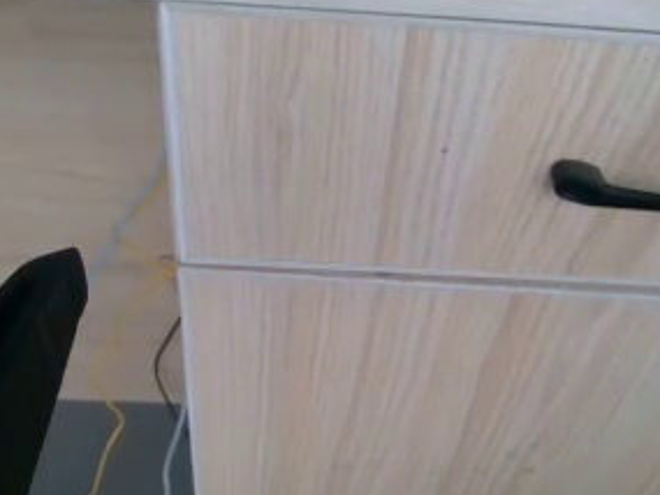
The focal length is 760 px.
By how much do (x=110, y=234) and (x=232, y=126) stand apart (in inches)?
26.68

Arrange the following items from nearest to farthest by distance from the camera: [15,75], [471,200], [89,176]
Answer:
1. [471,200]
2. [15,75]
3. [89,176]

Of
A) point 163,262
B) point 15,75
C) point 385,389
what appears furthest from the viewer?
point 163,262

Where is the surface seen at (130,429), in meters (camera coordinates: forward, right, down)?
(1.130, -0.303, 0.278)

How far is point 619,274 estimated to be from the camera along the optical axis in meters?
0.386

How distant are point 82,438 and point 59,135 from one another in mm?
496

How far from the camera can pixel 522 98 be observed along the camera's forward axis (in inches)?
11.92

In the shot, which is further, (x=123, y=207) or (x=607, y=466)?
(x=123, y=207)

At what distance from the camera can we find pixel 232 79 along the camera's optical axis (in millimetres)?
291

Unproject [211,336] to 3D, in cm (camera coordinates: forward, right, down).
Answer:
(41.1, -6.5, 5.0)

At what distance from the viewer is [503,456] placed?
48.7 cm

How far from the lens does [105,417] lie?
44.94 inches

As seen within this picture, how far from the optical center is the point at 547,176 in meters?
0.334

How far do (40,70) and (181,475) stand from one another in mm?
609

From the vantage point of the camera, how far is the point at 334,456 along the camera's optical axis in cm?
48.3

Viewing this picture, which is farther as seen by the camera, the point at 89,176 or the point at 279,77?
the point at 89,176

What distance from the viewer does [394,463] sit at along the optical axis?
491 mm

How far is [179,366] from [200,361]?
2.308 feet

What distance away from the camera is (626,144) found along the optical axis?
1.055 feet

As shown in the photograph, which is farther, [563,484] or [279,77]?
[563,484]

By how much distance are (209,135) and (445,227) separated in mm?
118

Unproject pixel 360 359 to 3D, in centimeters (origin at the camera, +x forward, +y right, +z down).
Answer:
(42.6, 1.6, 6.5)

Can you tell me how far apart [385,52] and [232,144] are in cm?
7.4
